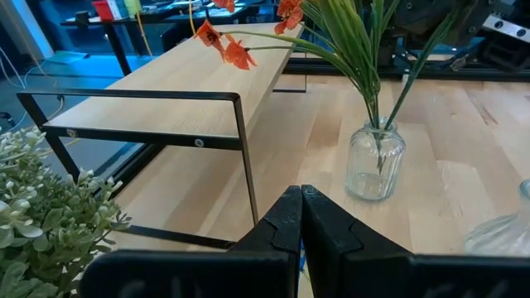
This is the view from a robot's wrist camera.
What's the minimum gripper opening that fits around the vase seen at [378, 146]? Roughly is fine.
About 6 centimeters
Depth of the vase seen at [378, 146] from the viewer? Roughly is fine.
About 30 centimeters
